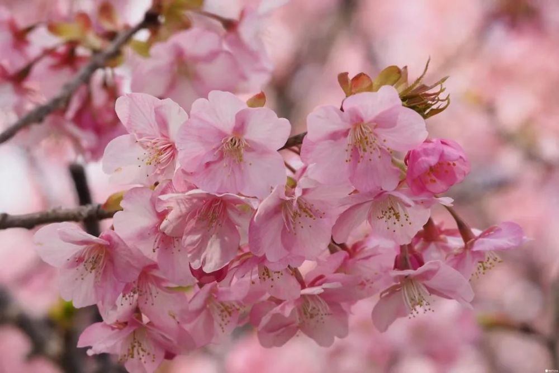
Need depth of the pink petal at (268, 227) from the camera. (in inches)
9.0
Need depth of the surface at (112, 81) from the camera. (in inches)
13.8
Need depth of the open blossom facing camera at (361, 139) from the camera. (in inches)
9.3
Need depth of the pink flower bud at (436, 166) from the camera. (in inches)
9.0
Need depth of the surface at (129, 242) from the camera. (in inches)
9.3
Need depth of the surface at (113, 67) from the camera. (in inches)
13.3
